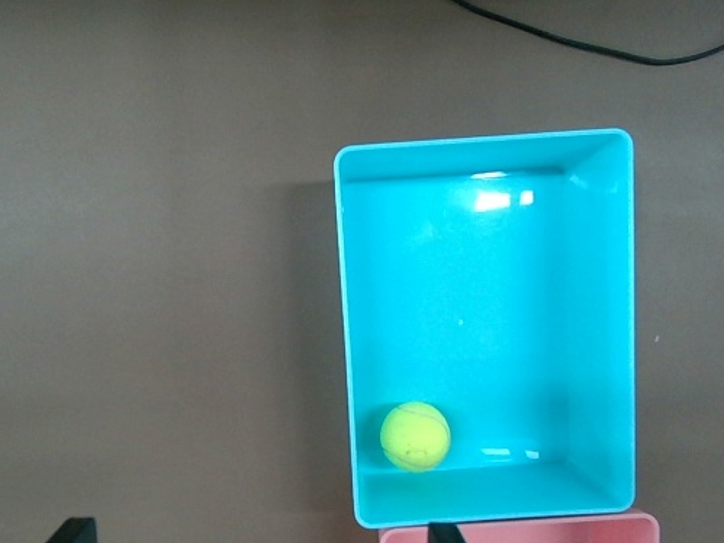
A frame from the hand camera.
Physically, between the yellow-green tennis ball and the blue bin located at (485, 247), the wider object is the blue bin.
Considering only the image's vertical axis, the way the yellow-green tennis ball lies from the blue bin located at (485, 247) is down.
